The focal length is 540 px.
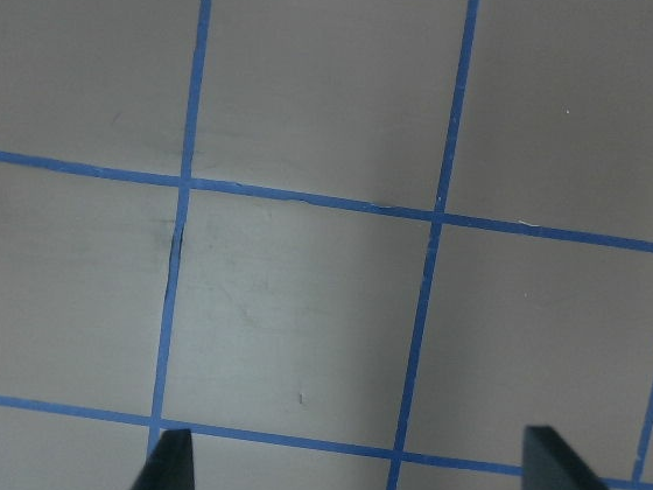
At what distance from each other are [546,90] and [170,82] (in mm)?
347

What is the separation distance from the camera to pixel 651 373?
0.53 meters

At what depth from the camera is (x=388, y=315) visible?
0.52 meters

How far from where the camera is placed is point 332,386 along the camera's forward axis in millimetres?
528

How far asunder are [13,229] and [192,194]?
0.17 metres

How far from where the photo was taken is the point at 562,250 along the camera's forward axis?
0.52m

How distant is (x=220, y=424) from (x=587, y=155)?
435mm

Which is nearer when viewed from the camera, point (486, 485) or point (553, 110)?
point (553, 110)

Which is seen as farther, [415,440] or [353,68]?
[415,440]

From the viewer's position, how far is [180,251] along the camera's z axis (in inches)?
20.09

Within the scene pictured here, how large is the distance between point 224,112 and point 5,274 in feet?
0.86

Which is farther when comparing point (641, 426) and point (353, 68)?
point (641, 426)

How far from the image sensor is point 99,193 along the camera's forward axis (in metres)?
0.50

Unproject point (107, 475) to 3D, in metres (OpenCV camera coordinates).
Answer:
(-0.217, 0.229, 0.532)

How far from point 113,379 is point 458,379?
33.7 centimetres

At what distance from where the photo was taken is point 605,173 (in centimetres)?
51.2

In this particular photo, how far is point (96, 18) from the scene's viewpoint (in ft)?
1.59

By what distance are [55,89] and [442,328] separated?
428 millimetres

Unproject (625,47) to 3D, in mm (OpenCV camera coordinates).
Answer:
(275, -182, 501)

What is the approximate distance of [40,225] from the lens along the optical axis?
504 mm

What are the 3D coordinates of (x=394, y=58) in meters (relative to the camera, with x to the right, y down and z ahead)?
(0.063, -0.171, 0.497)
